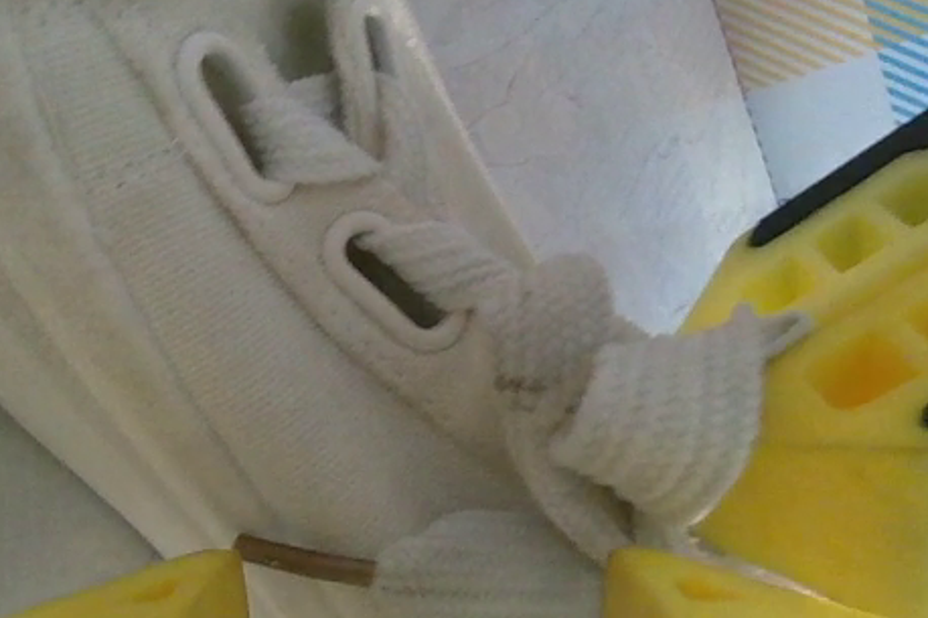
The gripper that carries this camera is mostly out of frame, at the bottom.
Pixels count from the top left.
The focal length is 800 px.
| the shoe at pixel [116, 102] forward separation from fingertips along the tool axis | 2 cm. |
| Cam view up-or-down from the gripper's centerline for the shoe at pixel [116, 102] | Up. |
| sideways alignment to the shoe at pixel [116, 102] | 4 cm to the left. |
